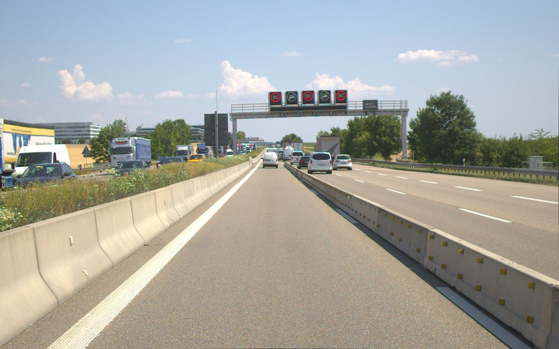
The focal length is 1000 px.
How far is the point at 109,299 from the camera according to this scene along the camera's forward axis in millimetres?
10620

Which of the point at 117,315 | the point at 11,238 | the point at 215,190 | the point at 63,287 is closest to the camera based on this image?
the point at 11,238

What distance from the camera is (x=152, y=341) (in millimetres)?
8299

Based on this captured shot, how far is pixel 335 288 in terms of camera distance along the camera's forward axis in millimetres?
11640

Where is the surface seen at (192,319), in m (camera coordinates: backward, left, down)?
(-9.51, 0.81, 1.41)

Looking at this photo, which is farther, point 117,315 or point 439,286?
point 439,286

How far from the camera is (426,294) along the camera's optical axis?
36.8 feet

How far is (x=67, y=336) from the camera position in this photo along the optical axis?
27.7ft

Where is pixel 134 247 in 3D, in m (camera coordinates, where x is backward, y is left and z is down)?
(-15.07, 2.17, 1.15)

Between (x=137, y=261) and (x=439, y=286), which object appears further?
(x=137, y=261)

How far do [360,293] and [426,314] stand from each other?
1.55 m

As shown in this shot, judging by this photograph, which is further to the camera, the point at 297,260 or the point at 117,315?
the point at 297,260

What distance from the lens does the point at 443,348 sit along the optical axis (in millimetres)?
8015

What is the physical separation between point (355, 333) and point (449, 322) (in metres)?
1.06

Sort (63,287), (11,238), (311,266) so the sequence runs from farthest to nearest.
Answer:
(311,266) > (63,287) > (11,238)

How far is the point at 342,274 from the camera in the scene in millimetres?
12981

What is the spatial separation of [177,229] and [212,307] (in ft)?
34.7

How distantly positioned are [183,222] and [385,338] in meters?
14.1

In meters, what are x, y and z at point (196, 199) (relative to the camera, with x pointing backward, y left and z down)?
(-27.84, 2.26, 0.81)

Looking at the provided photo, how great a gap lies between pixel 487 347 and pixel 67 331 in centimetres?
359

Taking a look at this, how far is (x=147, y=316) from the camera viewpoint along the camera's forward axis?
31.5ft

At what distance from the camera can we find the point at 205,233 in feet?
64.7

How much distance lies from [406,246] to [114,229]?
4.83 metres
